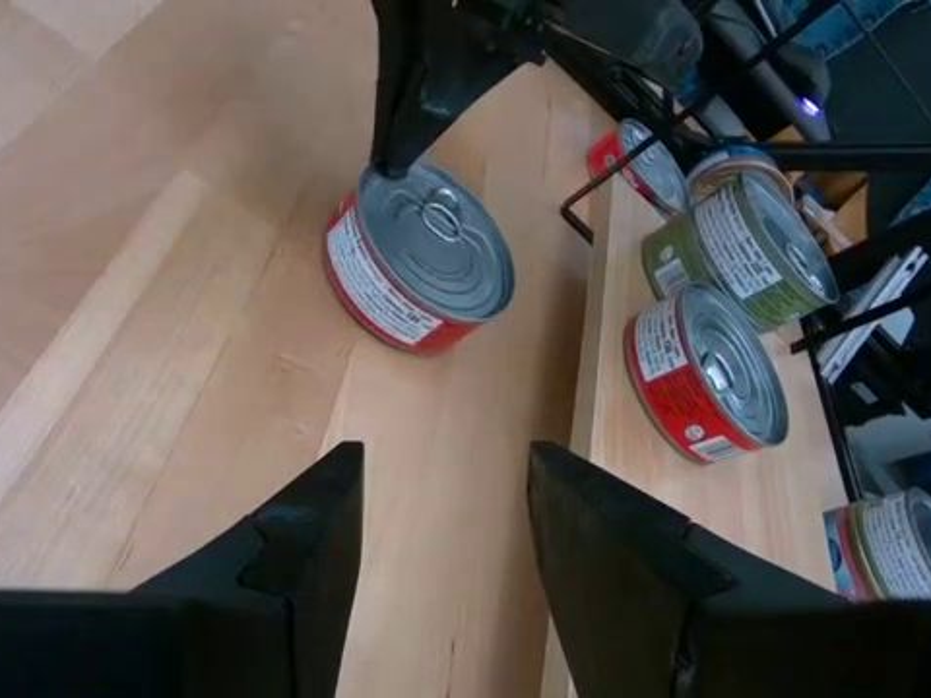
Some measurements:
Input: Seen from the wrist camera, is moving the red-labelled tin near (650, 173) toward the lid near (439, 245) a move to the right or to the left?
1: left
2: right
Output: 1
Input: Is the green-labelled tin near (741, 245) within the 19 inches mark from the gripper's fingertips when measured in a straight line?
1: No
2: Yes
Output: 2
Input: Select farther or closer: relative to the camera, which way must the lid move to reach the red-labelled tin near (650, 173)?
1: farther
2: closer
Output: 1
